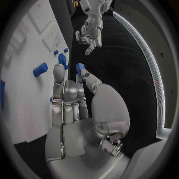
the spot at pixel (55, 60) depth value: 7 in.
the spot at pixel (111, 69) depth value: 29 in.
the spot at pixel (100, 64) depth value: 30 in.
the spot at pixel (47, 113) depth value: 4 in.
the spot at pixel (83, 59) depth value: 33 in.
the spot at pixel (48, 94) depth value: 5 in.
